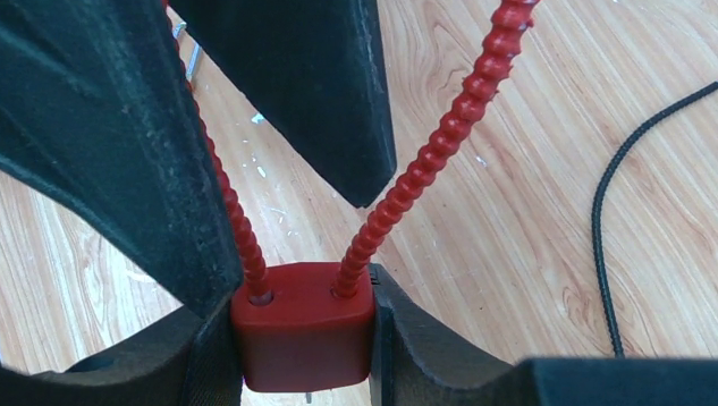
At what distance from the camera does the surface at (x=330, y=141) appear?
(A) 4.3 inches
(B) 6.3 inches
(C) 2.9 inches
A
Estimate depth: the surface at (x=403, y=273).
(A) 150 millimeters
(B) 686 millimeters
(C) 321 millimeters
C
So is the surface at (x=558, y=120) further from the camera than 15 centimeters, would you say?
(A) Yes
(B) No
A
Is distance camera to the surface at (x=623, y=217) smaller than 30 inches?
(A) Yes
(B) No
A
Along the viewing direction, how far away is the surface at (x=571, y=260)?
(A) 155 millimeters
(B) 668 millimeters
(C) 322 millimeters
C
